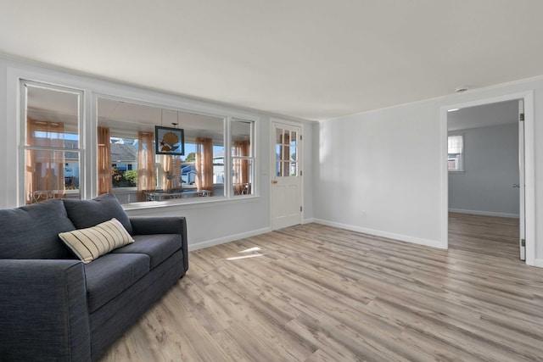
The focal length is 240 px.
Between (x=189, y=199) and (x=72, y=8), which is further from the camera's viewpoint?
(x=189, y=199)

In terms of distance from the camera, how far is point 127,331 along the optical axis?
180cm

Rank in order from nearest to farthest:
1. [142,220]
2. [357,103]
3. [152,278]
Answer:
1. [152,278]
2. [142,220]
3. [357,103]

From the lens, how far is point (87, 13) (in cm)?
170

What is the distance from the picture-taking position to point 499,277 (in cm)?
266

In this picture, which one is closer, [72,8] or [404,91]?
[72,8]

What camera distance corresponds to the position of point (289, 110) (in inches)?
175

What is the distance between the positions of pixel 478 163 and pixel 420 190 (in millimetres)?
3987

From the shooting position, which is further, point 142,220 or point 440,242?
point 440,242

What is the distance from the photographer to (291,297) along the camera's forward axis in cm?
229

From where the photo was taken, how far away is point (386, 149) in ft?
14.1

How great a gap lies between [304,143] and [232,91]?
2.44 meters

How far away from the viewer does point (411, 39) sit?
2.02 meters

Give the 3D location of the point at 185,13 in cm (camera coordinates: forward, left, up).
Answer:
(170, 61, 118)

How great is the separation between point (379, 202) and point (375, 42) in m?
3.02

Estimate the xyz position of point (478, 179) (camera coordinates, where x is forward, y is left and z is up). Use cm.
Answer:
(637, -548, 4)

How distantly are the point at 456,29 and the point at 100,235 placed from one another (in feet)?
10.8

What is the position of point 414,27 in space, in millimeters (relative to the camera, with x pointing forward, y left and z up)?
(1857, -1102, 1183)

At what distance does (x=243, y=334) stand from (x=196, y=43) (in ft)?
7.85

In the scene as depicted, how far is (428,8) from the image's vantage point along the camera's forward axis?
1.65 metres

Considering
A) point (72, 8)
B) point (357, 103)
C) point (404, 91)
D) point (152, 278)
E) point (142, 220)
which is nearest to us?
point (72, 8)

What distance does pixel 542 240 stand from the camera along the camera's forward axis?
2928mm

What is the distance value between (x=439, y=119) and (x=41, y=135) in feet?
17.0
